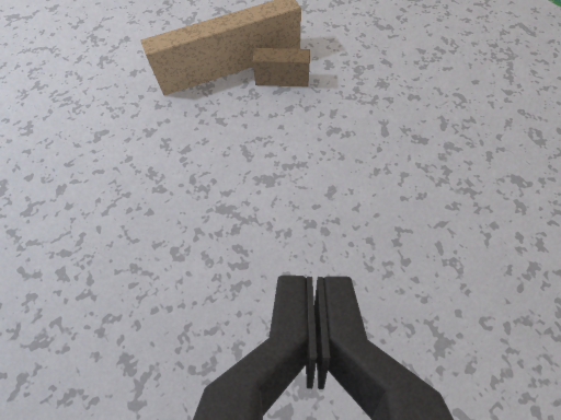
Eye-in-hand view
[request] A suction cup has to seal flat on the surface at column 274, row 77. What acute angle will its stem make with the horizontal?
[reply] About 0°
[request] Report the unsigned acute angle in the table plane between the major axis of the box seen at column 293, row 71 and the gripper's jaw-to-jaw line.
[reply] About 2°
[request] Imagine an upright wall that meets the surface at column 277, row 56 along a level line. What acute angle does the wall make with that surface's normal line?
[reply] About 3°
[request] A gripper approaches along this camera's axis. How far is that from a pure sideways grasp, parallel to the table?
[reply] About 64°
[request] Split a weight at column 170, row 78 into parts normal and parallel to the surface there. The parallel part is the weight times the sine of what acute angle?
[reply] About 90°
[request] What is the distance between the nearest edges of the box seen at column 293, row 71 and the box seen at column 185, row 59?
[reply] About 1 cm
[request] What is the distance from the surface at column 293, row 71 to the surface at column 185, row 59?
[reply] About 10 cm
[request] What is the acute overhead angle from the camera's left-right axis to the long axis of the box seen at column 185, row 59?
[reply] About 23°
